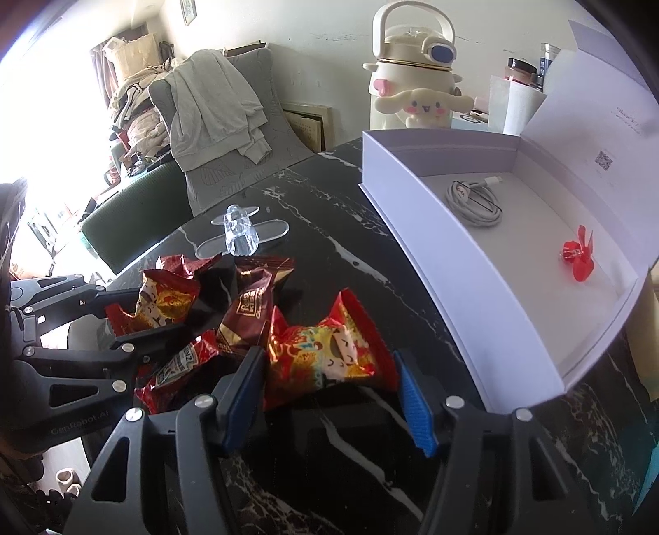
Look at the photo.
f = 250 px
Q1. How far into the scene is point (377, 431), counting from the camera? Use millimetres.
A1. 110 mm

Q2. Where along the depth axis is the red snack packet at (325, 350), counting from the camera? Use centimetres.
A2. 10.6 cm

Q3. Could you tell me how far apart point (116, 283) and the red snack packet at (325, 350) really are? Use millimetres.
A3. 226 mm

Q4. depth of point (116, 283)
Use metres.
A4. 0.187 m

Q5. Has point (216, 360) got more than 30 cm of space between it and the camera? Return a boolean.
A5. false

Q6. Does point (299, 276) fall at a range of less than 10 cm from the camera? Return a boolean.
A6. false

